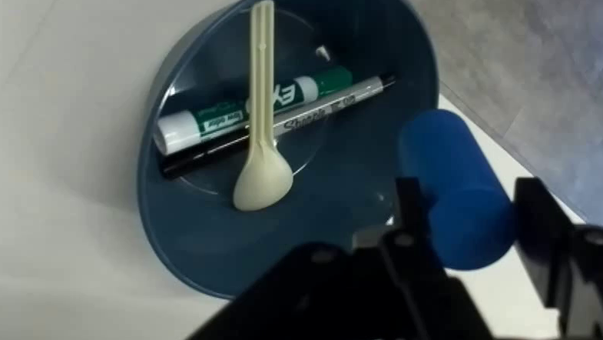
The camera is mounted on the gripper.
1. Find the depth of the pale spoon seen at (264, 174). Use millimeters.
I'd estimate 306 mm.
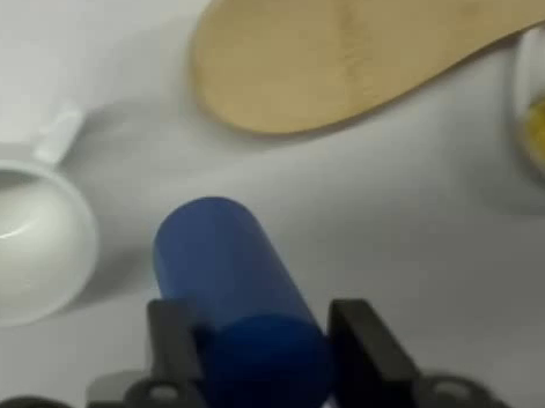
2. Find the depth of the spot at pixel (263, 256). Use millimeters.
I'd estimate 180 mm.
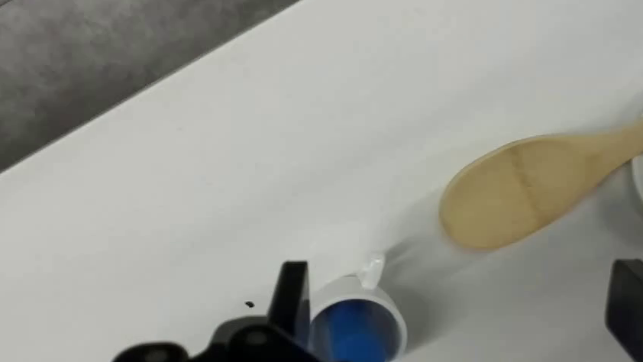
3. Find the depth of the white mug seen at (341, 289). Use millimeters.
I'd estimate 333 mm.
